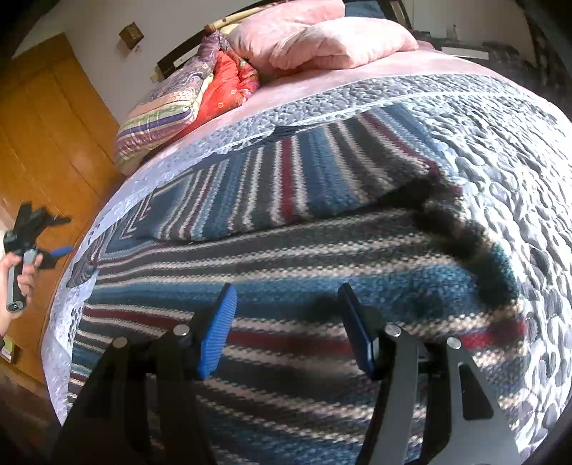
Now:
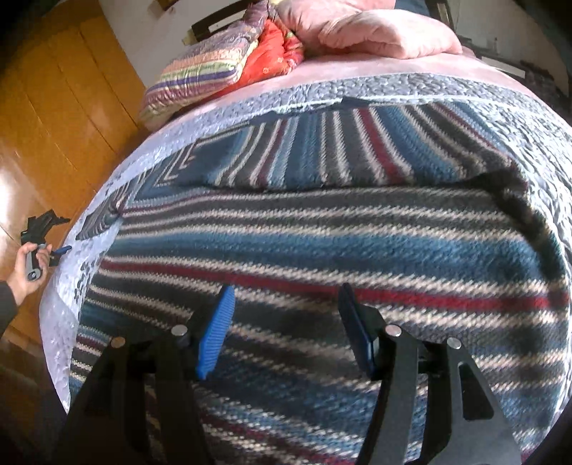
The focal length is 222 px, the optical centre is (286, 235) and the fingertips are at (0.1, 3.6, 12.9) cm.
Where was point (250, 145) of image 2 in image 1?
[187, 195]
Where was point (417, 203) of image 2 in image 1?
[315, 240]
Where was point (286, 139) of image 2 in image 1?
[213, 186]
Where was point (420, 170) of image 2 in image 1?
[319, 202]
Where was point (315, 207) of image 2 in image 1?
[226, 256]
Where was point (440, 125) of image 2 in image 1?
[359, 140]
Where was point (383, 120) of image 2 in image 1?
[301, 148]
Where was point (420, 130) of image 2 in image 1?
[336, 151]
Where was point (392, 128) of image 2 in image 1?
[308, 156]
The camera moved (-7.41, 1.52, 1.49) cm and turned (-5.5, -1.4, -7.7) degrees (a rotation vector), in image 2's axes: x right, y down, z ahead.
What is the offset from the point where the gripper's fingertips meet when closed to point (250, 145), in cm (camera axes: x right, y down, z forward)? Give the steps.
Same point in image 1: (187, 195)
Lens distortion: too large to triangulate
Depth by eye ~ 26.7 cm
Right of the camera ~ -4.7 cm
Down from the camera ~ -11.7 cm
Offset = (right, down, depth) - fingertips = (-4.7, -11.7, 26.7) - (0.1, 3.6, 12.9) = (-4.8, -15.3, 13.8) cm
If I closed now, would that point be between the fingertips? no
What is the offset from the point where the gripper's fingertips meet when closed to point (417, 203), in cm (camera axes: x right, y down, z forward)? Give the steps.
Same point in image 1: (315, 240)
Lens distortion: too large to triangulate
Depth by eye ~ 14.3 cm
Right of the camera ~ 9.7 cm
Down from the camera ~ -2.4 cm
Offset = (right, down, depth) - fingertips = (9.7, -2.4, 14.3) - (0.1, 3.6, 12.9) = (9.6, -6.0, 1.4) cm
If I closed now, would that point be between the fingertips? no
